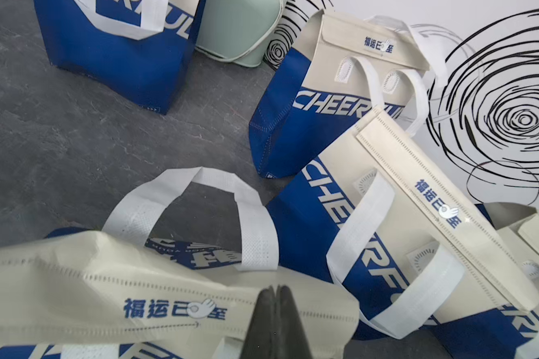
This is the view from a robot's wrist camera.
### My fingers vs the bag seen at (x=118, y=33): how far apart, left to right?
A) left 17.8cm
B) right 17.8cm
A

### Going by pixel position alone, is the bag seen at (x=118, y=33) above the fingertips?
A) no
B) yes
B

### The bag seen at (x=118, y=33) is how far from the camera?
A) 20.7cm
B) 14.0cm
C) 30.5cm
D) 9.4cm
C

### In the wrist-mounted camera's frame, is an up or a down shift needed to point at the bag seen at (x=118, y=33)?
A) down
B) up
B

